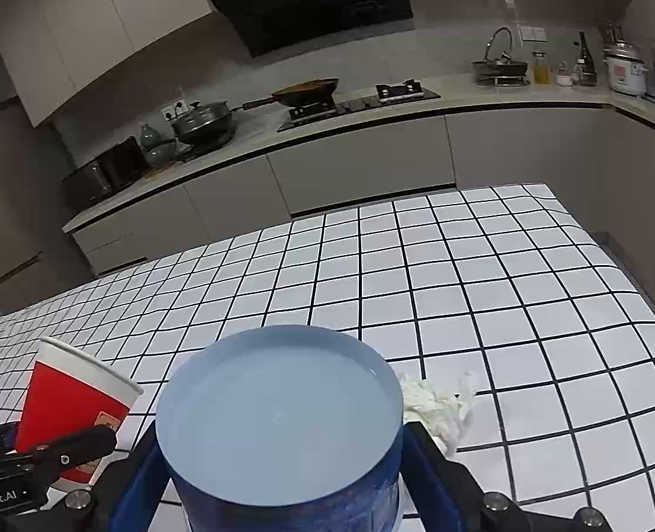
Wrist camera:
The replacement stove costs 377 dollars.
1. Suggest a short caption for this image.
Gripper holding a blue-lidded container in a kitchen
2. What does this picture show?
It shows a blue-lidded container held between your gripper's fingers above a white table with a black grid pattern, with a red paper cup to the left and a kitchen counter behind.
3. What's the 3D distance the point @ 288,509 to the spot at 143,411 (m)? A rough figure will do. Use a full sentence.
A straight line from the point @ 288,509 to the spot at 143,411 would be 0.26 m long.
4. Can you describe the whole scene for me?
You are in a kitchen, at a table covered in a white cloth with black grid lines. A round container with a light blue lid is between your gripper's fingers, with a tilted red and white paper cup to the left and a crumpled white tissue to the right. Behind the table, a long counter with grey cabinets holds pans, a gas stove, a faucet, some bottles and a white cooker.
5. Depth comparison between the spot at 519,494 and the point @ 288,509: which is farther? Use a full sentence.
In this photo, of the spot at 519,494 and the point @ 288,509, the more distant one is the spot at 519,494.
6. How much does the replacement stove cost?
377 dollars
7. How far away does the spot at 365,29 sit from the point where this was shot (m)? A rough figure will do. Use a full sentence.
Relative to the camera, the spot at 365,29 sits at a depth of 1.65 m.
